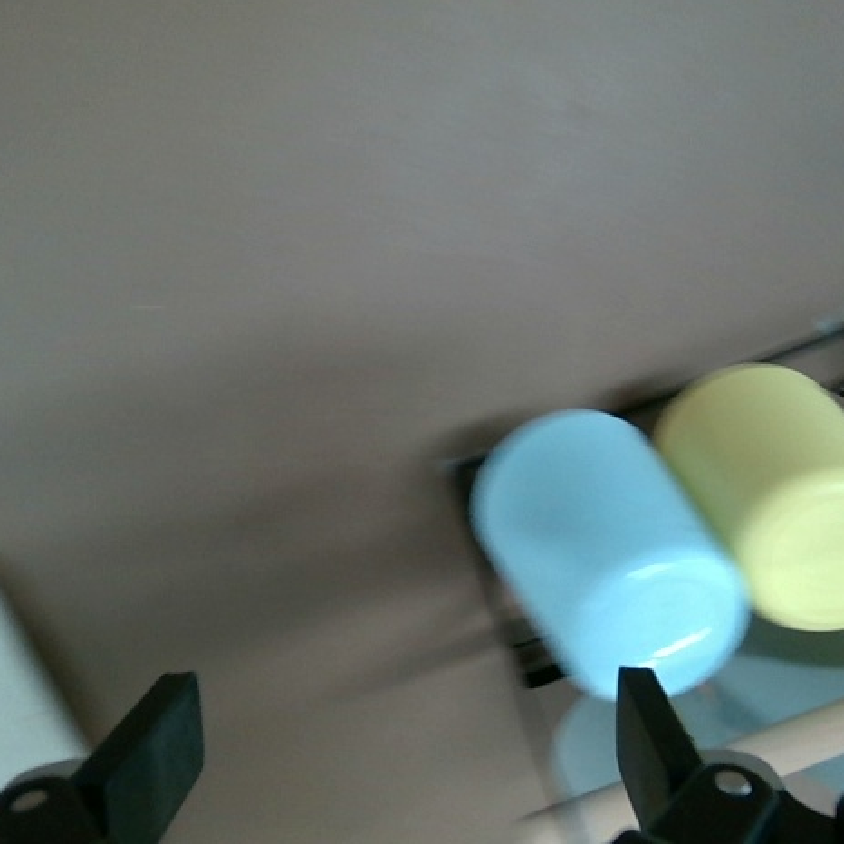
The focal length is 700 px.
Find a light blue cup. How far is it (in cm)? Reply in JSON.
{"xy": [585, 526], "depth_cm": 22.7}
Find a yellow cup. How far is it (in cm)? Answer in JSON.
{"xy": [823, 527], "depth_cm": 20.7}
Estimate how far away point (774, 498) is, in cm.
20.9
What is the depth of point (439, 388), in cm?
34.6
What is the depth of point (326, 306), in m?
0.331
